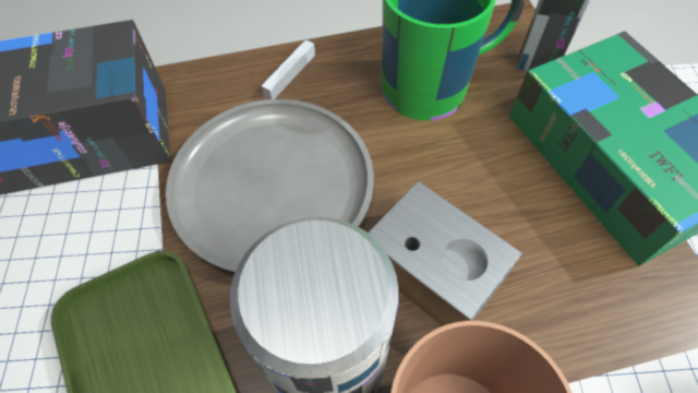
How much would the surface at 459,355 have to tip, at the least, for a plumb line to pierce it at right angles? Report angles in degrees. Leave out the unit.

86

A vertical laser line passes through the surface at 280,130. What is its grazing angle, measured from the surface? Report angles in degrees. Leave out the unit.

90

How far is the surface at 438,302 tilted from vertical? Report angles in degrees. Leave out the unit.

1

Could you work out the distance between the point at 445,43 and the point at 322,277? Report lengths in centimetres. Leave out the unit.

19.4

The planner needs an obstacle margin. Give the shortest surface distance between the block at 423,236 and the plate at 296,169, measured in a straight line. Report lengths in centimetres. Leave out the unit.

1.5

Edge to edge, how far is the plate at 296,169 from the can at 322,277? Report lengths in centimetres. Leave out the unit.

2.4

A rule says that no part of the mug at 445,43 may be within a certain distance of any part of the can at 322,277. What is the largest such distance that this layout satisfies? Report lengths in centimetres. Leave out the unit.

15.7

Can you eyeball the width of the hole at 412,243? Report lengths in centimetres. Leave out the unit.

0.9

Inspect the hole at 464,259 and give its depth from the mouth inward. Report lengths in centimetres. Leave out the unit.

1.0

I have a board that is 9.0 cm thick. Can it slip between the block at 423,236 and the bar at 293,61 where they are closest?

Yes

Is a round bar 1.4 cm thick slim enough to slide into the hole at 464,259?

Yes

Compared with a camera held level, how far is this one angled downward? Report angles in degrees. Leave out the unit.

59

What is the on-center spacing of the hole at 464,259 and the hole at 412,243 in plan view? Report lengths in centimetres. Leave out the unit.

3.1

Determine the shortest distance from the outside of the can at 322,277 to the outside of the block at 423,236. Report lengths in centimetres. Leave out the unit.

2.8

